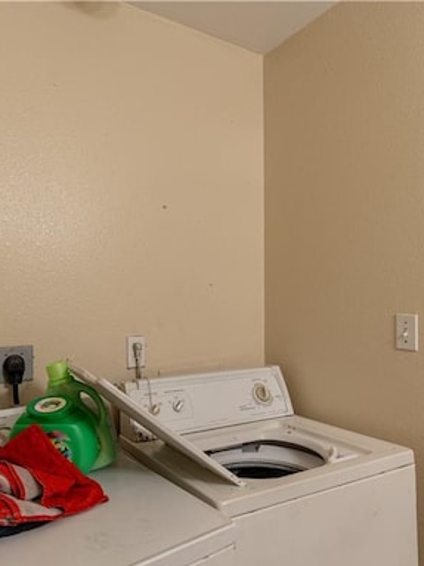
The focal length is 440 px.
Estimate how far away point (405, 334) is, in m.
1.531
